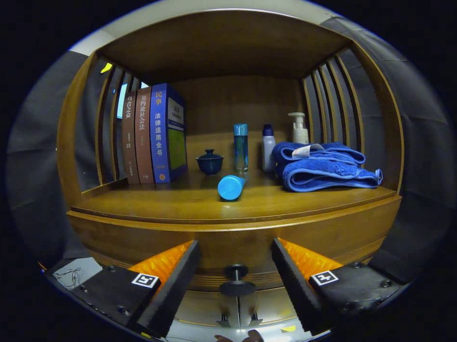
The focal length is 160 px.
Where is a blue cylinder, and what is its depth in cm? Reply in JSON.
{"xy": [232, 187], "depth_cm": 19.7}
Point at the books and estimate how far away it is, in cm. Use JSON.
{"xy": [154, 139], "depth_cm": 30.6}
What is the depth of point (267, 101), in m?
0.46
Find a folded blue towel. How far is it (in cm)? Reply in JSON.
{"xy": [328, 168], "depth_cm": 19.7}
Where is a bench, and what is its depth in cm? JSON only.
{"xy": [154, 204], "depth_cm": 19.1}
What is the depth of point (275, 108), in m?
0.46
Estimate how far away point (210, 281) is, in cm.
13.9
